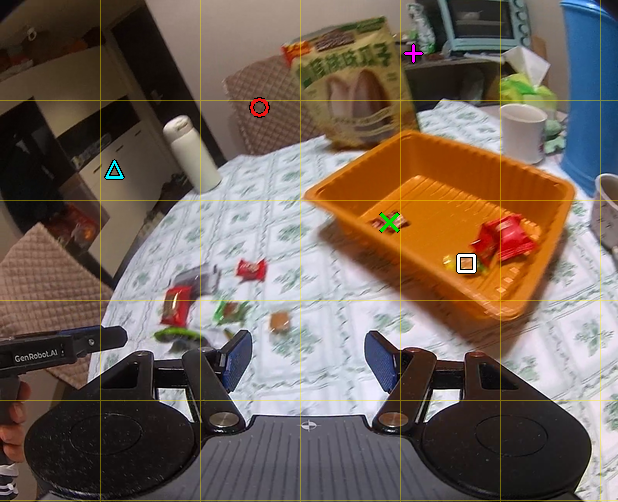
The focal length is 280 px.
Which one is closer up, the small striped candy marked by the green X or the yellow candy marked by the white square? yellow candy
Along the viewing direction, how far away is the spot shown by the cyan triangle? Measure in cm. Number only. 203.0
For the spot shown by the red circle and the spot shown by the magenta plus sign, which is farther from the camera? spot shown by the red circle
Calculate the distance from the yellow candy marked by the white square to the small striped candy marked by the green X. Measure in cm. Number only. 11.1
